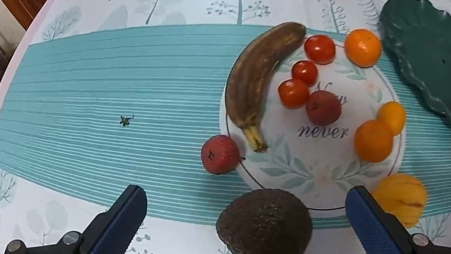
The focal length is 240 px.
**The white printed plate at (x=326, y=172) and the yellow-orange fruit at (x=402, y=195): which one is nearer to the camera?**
Of the white printed plate at (x=326, y=172) and the yellow-orange fruit at (x=402, y=195), the camera is closer to the yellow-orange fruit.

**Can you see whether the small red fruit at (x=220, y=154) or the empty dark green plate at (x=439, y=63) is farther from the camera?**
Of the small red fruit at (x=220, y=154) and the empty dark green plate at (x=439, y=63), the more remote from the camera is the empty dark green plate.

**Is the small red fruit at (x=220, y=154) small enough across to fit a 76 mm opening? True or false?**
true

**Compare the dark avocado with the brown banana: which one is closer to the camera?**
The nearer to the camera, of the dark avocado and the brown banana, is the dark avocado.

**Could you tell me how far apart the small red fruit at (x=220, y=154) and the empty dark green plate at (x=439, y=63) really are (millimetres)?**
A straight line from the small red fruit at (x=220, y=154) to the empty dark green plate at (x=439, y=63) would be 324 mm long.

